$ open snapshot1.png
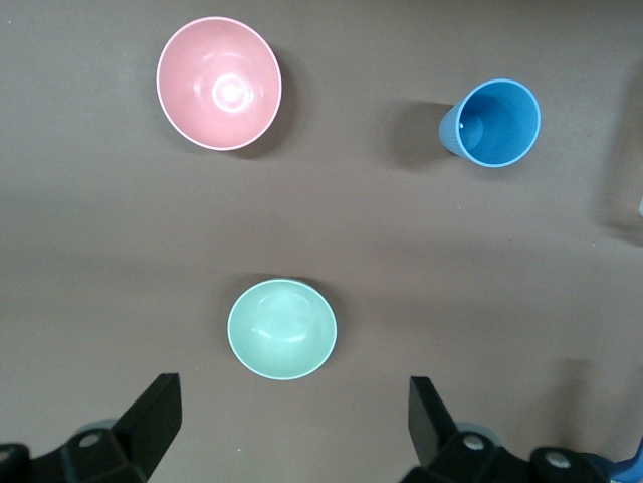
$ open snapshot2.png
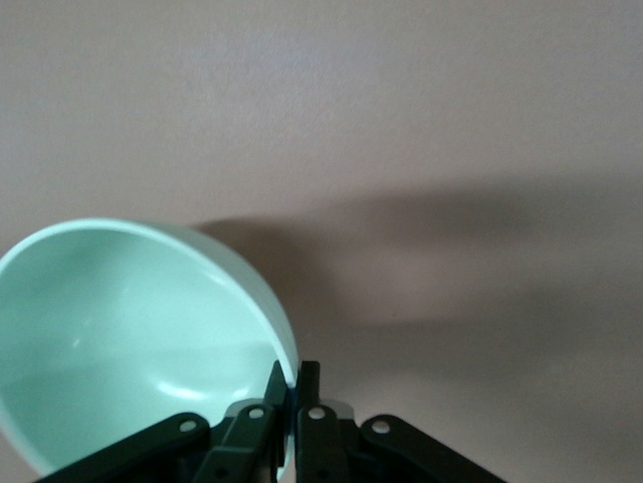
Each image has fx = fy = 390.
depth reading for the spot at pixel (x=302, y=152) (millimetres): 193
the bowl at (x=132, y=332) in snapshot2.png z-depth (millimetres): 191
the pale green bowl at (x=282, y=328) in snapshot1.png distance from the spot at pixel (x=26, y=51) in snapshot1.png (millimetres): 460
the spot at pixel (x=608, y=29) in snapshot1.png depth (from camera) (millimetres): 451
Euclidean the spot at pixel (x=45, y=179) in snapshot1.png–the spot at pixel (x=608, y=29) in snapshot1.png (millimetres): 709
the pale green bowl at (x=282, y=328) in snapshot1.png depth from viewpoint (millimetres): 530
